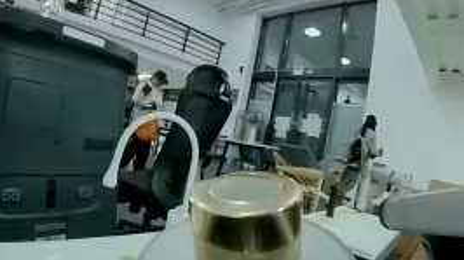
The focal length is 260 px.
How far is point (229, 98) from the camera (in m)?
1.393
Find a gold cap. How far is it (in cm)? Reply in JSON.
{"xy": [243, 215], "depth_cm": 7.0}
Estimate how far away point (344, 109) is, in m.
5.179
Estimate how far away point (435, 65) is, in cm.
338.1
